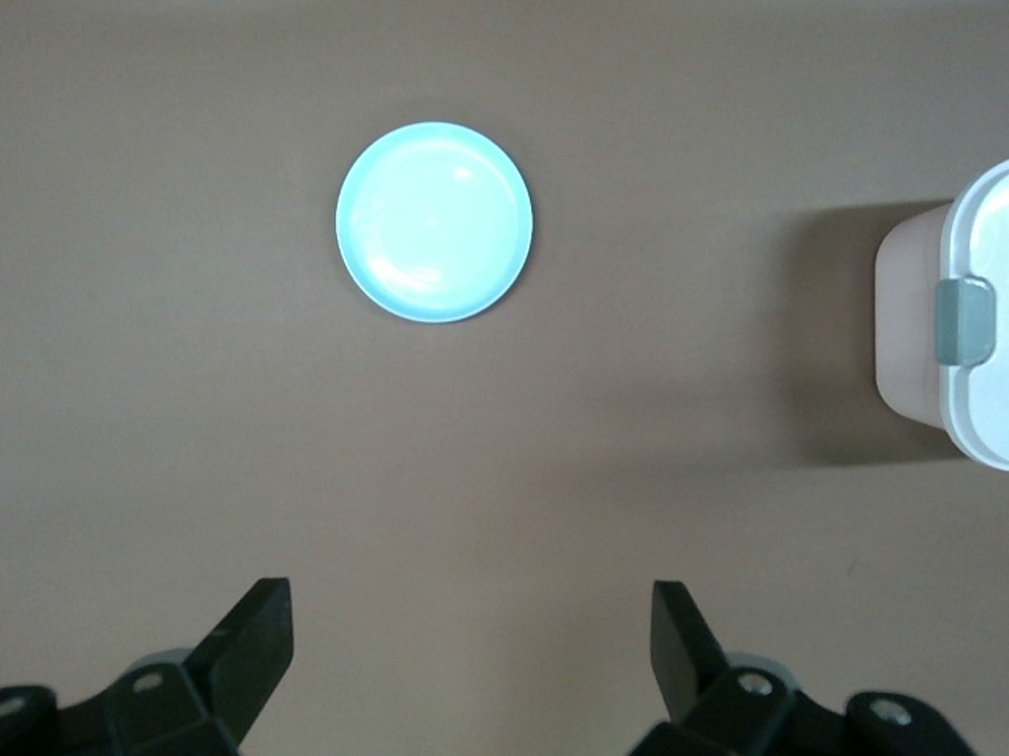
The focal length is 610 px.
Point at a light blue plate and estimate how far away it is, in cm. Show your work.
Position in the image: (432, 205)
Edges: (434, 123), (434, 322)
Size in pixels = 322 − 123 = 199 px
Actual size ≈ 18.5 cm
Depth = focal length × actual size / size in pixels = 610 × 18.5 / 199 = 56.7 cm
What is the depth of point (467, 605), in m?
0.631
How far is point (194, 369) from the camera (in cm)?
60.6
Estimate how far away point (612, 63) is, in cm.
57.9
